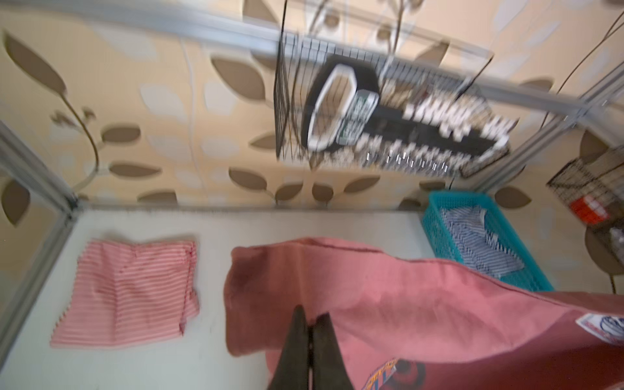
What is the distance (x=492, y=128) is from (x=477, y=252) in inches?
19.53

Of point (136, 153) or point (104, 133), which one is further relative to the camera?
point (136, 153)

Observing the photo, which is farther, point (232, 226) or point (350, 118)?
point (232, 226)

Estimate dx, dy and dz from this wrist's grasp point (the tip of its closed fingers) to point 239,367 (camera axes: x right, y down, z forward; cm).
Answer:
(-13.9, 26.4, 33.0)

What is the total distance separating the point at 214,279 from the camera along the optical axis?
19.74 inches

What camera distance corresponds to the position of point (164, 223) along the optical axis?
0.551 meters

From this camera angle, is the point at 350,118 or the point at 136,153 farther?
the point at 136,153

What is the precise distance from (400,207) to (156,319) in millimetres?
740

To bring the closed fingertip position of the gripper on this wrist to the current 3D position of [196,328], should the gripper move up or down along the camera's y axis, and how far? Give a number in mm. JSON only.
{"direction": "down", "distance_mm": 204}

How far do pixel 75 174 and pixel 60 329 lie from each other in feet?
1.004

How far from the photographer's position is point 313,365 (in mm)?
70

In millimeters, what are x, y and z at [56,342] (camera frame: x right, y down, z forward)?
(-453, 246, 387)

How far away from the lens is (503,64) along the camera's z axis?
42.3 centimetres

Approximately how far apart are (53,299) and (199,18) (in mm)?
555

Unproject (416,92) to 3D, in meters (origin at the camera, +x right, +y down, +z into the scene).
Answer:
(0.129, -0.118, 0.267)

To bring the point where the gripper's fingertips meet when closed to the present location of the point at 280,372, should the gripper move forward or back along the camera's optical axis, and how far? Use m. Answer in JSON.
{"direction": "back", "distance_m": 0.033}

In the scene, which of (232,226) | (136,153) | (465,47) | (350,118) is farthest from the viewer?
(232,226)

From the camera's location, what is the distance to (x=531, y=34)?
1.265 feet

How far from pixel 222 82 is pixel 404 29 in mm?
314

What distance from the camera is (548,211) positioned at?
0.592m

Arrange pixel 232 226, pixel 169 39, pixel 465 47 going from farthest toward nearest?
pixel 232 226 → pixel 465 47 → pixel 169 39

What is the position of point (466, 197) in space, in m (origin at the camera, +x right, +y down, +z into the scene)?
(0.517, 0.009, 0.723)

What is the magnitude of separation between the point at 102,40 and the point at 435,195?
811 millimetres

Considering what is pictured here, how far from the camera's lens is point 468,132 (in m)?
0.305

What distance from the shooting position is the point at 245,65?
363mm

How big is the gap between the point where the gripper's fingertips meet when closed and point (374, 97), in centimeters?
24.2

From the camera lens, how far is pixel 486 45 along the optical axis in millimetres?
391
